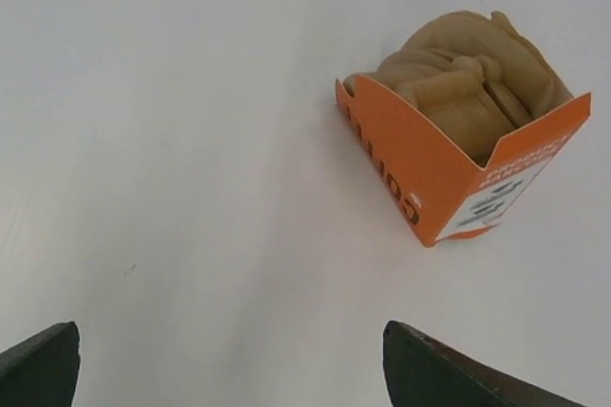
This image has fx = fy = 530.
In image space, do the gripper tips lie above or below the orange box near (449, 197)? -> below
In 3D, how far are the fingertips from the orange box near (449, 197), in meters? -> 0.174 m
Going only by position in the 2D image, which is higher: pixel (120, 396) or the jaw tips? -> the jaw tips
